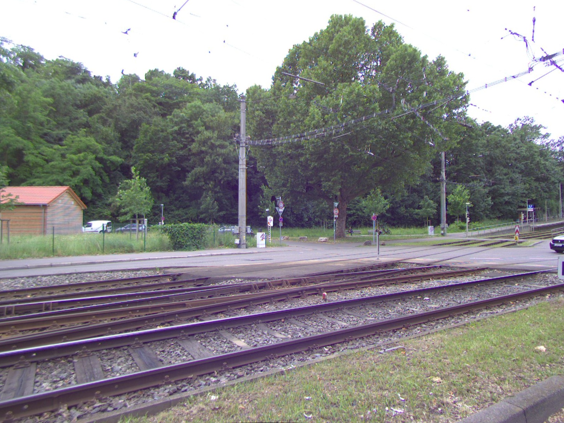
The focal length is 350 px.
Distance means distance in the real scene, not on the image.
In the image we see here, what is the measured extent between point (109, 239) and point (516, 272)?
20.6m

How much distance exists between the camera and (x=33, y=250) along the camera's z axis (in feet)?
59.5

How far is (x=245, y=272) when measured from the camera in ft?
35.1

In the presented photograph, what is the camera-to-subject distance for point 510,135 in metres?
75.6

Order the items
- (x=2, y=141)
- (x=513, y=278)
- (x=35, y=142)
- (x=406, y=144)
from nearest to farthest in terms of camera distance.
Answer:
(x=513, y=278), (x=406, y=144), (x=2, y=141), (x=35, y=142)

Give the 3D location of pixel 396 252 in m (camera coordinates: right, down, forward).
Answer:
(6.12, 2.12, 18.91)

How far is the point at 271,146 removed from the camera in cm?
3689

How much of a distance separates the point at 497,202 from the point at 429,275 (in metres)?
63.3

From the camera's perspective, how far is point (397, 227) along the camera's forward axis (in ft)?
172

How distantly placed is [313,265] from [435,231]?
38.9 meters

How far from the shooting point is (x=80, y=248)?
19675 mm

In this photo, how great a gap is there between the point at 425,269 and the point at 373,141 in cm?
1772

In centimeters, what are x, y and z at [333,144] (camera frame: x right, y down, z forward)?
(435, -549, 2987)

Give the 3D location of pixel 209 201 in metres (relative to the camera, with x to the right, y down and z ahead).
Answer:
(-10.26, -1.35, 48.36)

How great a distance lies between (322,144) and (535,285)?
907 inches

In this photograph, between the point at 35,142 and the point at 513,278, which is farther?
the point at 35,142

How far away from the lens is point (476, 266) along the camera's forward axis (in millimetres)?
13385

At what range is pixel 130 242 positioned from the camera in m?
21.3

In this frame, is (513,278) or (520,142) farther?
(520,142)

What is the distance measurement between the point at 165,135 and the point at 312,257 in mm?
41783

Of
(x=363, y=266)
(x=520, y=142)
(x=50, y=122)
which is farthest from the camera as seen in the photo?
(x=520, y=142)

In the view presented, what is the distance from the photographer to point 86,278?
10043 millimetres

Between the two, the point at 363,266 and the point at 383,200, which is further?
the point at 383,200
